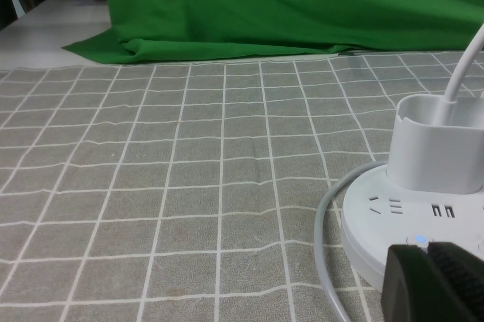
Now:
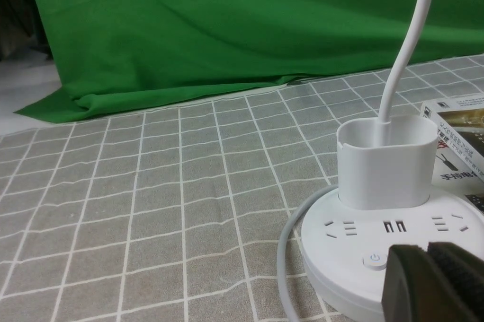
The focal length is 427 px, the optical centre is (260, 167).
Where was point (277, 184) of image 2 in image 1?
[320, 153]
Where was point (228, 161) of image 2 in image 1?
[270, 123]
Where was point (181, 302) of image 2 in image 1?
[214, 254]
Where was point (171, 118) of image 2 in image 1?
[216, 74]
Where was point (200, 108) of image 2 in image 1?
[246, 67]
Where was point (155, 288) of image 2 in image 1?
[189, 236]
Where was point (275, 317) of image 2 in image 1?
[308, 282]
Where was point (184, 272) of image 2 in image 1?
[219, 225]
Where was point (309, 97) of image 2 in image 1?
[360, 69]
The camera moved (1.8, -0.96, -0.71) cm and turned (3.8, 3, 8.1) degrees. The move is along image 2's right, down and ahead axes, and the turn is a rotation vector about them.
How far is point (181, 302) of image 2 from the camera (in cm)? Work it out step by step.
Match in image 1: (214, 254)
Lens distortion: small
With the camera's turn undone = (214, 254) rotated by (-3.8, -3, -8.1) degrees = (205, 292)
Parallax in x = 205 - 181 = 24 px
Pixels from centre = 205 - 260 = -55 px
Depth = (focal length * move right - pixels from centre * move ahead) / parallax = (427 * 1.8 - (-55) * (-0.71)) / 24 = (768.6 - 39.05) / 24 = 729.55 / 24 = 30.4 cm
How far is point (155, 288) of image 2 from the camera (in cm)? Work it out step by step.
Match in image 1: (189, 236)
Lens distortion: small
With the camera's turn undone = (189, 236) rotated by (-3.8, -3, -8.1) degrees = (177, 277)
Parallax in x = 177 - 155 = 22 px
Pixels from centre = 177 - 260 = -83 px
Depth = (focal length * move right - pixels from centre * move ahead) / parallax = (427 * 1.8 - (-83) * (-0.71)) / 22 = (768.6 - 58.93) / 22 = 709.67 / 22 = 32.3 cm
